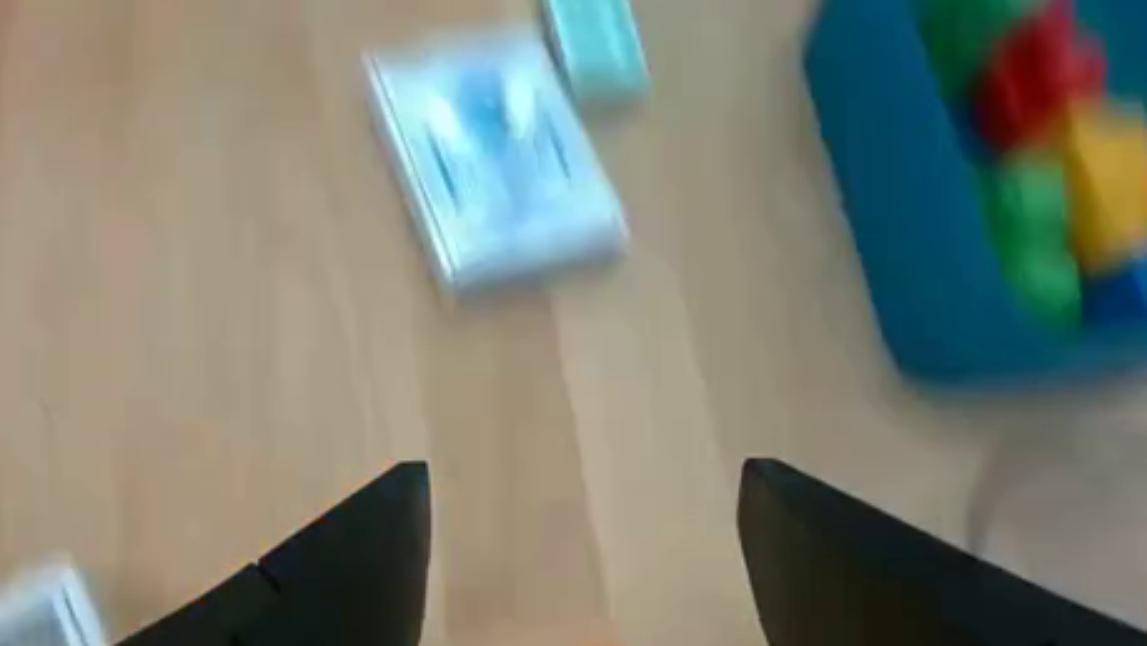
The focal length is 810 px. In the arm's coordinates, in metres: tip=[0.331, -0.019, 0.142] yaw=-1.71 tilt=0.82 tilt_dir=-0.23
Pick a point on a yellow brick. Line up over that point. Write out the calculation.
Yellow brick: at (1115, 174)
Spot straight below the gripper: (498, 627)
Error right in the picture ~ 0.221 m
Error up in the picture ~ 0.154 m
Picture right, in the arm's axes = (cos(yaw), sin(yaw)) = (cos(-1.71), sin(-1.71)) = (-0.139, -0.990)
Picture up, in the arm's axes = (-sin(yaw), cos(yaw)) = (0.990, -0.139)
Move = error right * picture right + error up * picture up = 0.221 * (-0.139, -0.990) + 0.154 * (0.990, -0.139) = (0.122, -0.240) m
Target = tip + move = (0.331, -0.019) + (0.122, -0.240) = (0.453, -0.259) m
Length of the move = sqrt(0.122**2 + (-0.240)**2) = 0.269 m
Lined up already (within 0.02 m)? 0.269 >= 0.02, so no
